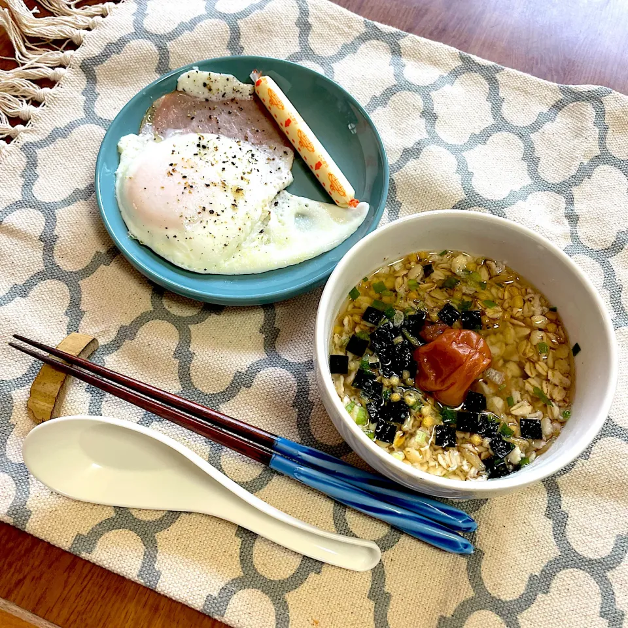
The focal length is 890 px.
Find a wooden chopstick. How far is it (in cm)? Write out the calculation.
Position in the image: (260, 453)
Endpoints: (12, 342), (470, 548)
Size in pixels = √((470 - 12)² + (548 - 342)²) = 502 px
Actual size ≈ 21.9 cm
Depth = focal length × actual size / size in pixels = 890 × 21.9 / 502 = 38.8 cm
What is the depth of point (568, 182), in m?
0.47
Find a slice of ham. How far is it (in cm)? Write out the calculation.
Position in the image: (218, 119)
Endpoints: (154, 108), (288, 141)
Size in pixels = √((288 - 154)² + (141 - 108)²) = 138 px
Actual size ≈ 7.3 cm
Depth = focal length × actual size / size in pixels = 890 × 7.3 / 138 = 47.1 cm
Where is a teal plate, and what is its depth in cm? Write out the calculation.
Position in the image: (326, 127)
Endpoints: (114, 241), (375, 131)
Size in pixels = √((375 - 114)² + (241 - 131)²) = 283 px
Actual size ≈ 14.5 cm
Depth = focal length × actual size / size in pixels = 890 × 14.5 / 283 = 45.6 cm
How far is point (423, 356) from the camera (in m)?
0.39
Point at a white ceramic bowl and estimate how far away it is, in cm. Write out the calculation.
Position in the image: (534, 270)
Endpoints: (345, 257), (610, 406)
Size in pixels = √((610 - 345)² + (406 - 257)²) = 304 px
Actual size ≈ 12.8 cm
Depth = focal length × actual size / size in pixels = 890 × 12.8 / 304 = 37.5 cm
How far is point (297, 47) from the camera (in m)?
0.50
